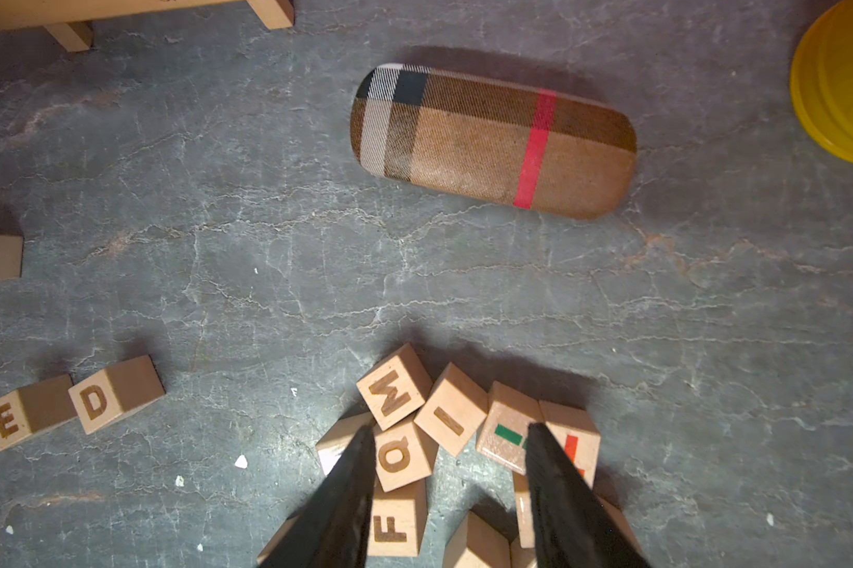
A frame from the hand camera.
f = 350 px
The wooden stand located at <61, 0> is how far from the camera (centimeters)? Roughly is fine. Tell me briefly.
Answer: Looks like 20 centimetres.
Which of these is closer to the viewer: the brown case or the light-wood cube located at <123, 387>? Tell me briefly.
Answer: Should be the brown case.
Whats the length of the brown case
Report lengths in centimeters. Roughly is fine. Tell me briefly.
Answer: Best guess, 16 centimetres.
